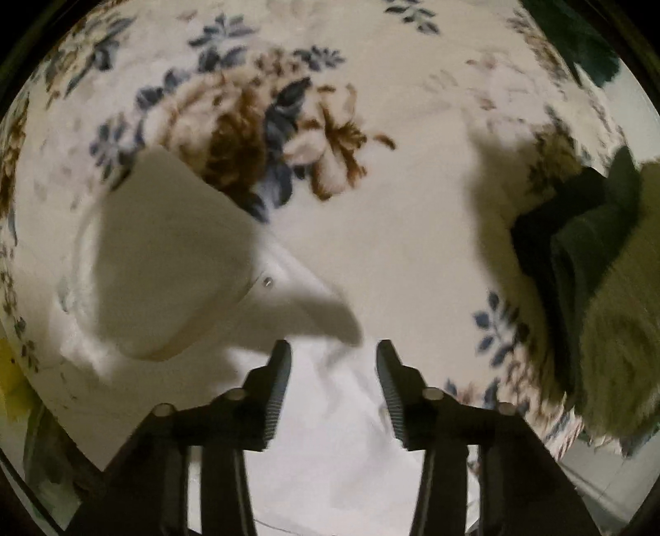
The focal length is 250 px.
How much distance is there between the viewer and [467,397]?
147 mm

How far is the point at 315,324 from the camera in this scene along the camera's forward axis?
0.402 ft

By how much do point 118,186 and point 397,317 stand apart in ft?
0.553

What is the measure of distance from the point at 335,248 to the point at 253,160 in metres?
0.060

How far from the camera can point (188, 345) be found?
0.108 m

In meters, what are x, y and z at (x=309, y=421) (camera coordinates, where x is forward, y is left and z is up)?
(0.127, 0.011, -0.083)

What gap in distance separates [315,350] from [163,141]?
138 millimetres

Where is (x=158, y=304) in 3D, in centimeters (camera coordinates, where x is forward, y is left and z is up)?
(10.3, 8.2, -1.4)

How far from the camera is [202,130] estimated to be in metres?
0.102

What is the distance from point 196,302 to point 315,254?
0.061 m

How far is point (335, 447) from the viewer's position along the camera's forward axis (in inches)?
5.19

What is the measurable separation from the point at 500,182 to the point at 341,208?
12.4 cm

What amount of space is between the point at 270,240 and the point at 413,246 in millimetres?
74

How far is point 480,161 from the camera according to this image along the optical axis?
137mm

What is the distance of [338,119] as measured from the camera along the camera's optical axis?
0.381 ft

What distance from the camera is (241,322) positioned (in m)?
0.114

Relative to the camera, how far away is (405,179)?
0.414 ft

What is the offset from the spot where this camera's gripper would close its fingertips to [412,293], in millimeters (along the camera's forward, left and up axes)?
(1, -46, 25)

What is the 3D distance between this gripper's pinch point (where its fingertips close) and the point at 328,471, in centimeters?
9.7

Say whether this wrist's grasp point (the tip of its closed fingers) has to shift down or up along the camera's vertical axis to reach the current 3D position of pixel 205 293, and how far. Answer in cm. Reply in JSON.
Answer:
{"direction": "up", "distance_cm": 2.6}

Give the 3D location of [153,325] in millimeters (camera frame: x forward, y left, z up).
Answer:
(102, 86, -24)

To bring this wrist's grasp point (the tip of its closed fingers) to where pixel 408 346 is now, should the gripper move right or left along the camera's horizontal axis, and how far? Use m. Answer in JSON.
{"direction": "right", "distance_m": 0.045}
